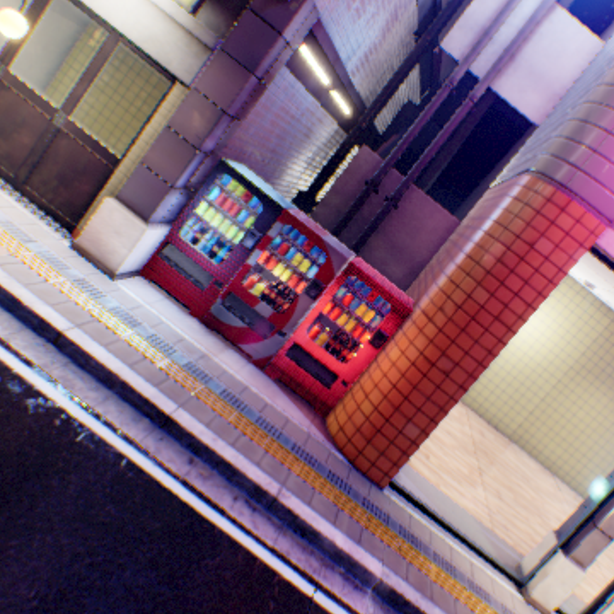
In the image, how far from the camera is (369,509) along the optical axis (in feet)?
22.1

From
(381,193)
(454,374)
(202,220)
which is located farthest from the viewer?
(381,193)

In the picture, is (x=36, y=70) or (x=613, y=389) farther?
(x=613, y=389)

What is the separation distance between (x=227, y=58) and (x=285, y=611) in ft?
20.1

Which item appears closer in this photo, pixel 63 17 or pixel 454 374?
pixel 454 374

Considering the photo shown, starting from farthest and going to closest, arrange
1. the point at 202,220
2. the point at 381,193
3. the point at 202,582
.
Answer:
the point at 381,193 > the point at 202,220 > the point at 202,582

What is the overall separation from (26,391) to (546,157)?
20.7 feet

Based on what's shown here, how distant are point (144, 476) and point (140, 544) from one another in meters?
0.75

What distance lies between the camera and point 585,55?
10239mm

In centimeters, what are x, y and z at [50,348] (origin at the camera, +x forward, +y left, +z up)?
(600, 251, -40)

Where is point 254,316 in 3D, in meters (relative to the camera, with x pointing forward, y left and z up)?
(8.04, 0.68, -0.12)

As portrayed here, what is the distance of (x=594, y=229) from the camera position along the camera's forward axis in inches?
244

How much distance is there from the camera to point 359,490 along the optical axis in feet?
22.8

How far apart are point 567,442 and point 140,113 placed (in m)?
12.8

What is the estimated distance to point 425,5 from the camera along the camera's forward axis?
449 inches

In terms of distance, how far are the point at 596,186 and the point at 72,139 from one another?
678cm

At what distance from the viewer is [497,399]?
14.2 m

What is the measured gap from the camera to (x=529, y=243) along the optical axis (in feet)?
21.2

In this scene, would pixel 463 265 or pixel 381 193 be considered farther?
pixel 381 193

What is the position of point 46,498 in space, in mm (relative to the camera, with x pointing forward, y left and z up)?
(4494, 1886, -1420)

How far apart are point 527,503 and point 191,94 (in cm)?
963

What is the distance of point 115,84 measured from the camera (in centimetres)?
1051

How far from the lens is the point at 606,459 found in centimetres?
1382
